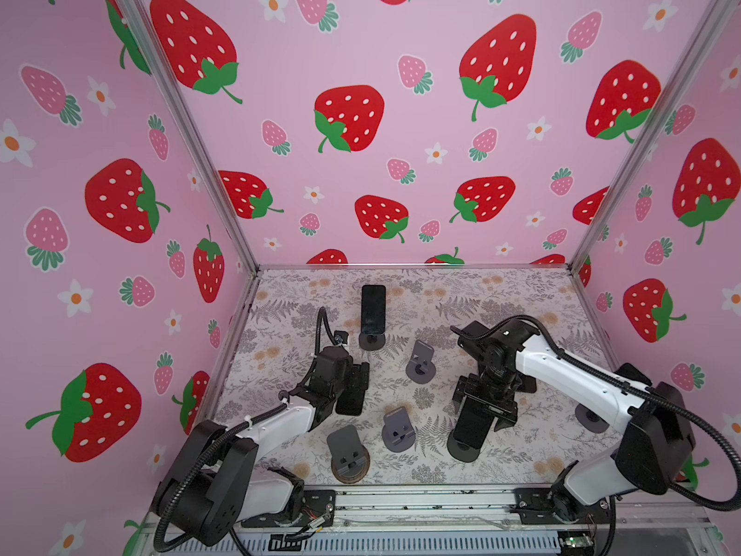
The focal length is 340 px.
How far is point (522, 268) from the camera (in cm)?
123.5
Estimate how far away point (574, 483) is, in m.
0.634
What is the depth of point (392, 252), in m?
1.228
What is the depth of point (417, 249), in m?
1.222
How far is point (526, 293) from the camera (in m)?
1.162
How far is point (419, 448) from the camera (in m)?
0.839
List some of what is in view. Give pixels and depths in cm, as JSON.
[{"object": "back phone on stand", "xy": [373, 297], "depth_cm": 99.1}, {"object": "aluminium base rail", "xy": [524, 516], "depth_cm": 73.8}, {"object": "middle grey round stand", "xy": [421, 369], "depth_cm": 91.4}, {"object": "back black round stand", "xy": [367, 341], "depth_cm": 103.3}, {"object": "wooden base grey stand", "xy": [351, 461], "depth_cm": 76.0}, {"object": "grey front middle stand", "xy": [398, 434], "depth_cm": 80.7}]
